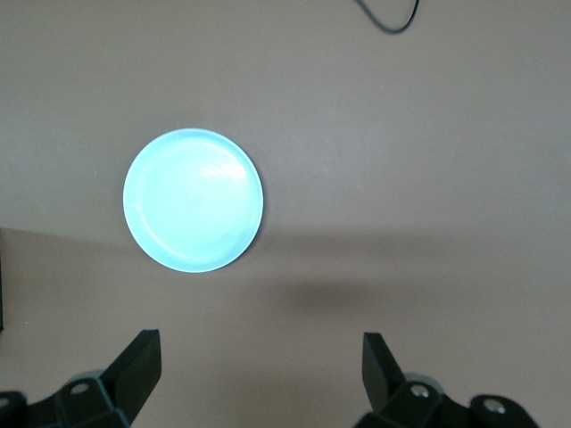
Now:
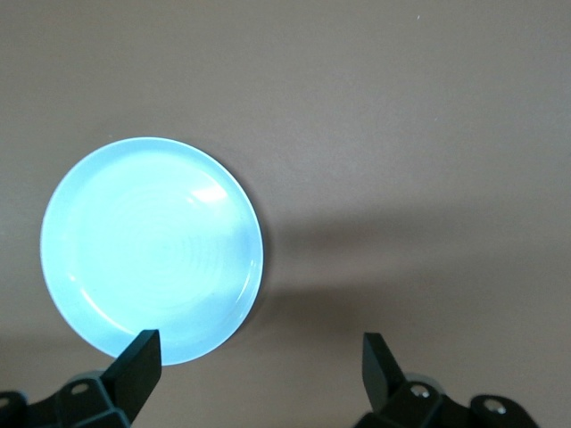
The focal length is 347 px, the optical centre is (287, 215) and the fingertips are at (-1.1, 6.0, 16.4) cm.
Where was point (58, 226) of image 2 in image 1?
[136, 176]
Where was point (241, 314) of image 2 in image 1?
[243, 247]
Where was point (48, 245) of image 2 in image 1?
[129, 186]
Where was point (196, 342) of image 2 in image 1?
[211, 262]
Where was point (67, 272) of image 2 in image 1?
[135, 203]
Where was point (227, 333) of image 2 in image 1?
[232, 258]
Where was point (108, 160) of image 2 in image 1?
[175, 139]
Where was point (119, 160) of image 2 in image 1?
[182, 141]
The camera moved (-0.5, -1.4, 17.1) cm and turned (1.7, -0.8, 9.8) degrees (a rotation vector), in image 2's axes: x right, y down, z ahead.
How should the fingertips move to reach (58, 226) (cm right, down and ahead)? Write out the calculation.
Same point in image 1: (136, 176)
Lens distortion: small
Without the rotation = (136, 176) rotated by (-1.7, 0.8, -9.8) degrees = (138, 212)
Shift in x = 138 - 58 = 80 px
Pixels from centre = 138 - 287 = -149 px
Depth = (focal length * move right - pixels from centre * move ahead) / shift = (347 * (-0.5) - (-149) * 17.1) / 80 = (-173.5 - (-2547.9)) / 80 = 2374.4 / 80 = 29.7 cm
Right of the camera ~ -19.9 cm
Down from the camera ~ 1.0 cm
Offset = (right, down, depth) - fingertips = (-19.9, 1.0, 29.7) - (-1.1, 6.0, 16.4) = (-18.8, -5.0, 13.3) cm
Between the fingers? no
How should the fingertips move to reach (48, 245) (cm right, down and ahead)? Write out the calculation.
Same point in image 1: (129, 186)
Lens distortion: small
Without the rotation = (129, 186) rotated by (-1.7, 0.8, -9.8) degrees = (133, 223)
Shift in x = 133 - 48 = 85 px
Pixels from centre = 133 - 287 = -154 px
Depth = (focal length * move right - pixels from centre * move ahead) / shift = (347 * (-0.5) - (-154) * 17.1) / 85 = (-173.5 - (-2633.4)) / 85 = 2459.9 / 85 = 28.9 cm
Right of the camera ~ -20.2 cm
Down from the camera ~ 2.6 cm
Offset = (right, down, depth) - fingertips = (-20.2, 2.6, 28.9) - (-1.1, 6.0, 16.4) = (-19.1, -3.4, 12.5) cm
Between the fingers? no
